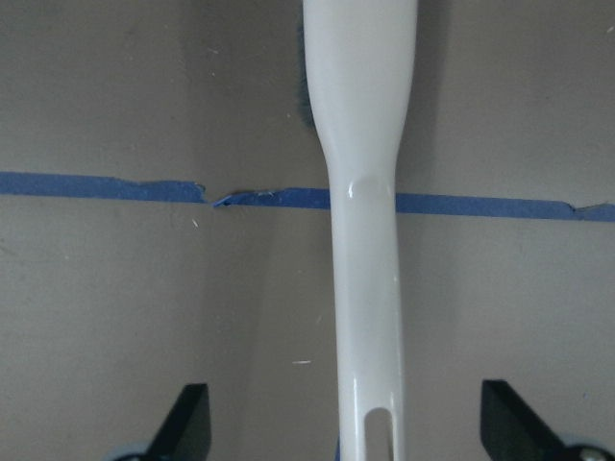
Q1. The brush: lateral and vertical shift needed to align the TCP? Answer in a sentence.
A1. The in-plane displacement between the gripper axis and the brush amounts to 0.4 cm to the right and 12.1 cm up.

